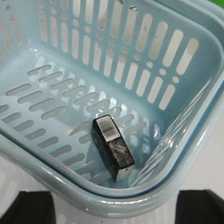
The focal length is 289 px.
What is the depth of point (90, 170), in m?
0.382
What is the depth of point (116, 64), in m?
0.398
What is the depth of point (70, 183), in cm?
19.2
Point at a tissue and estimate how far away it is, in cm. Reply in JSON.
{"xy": [113, 148], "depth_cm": 34.1}
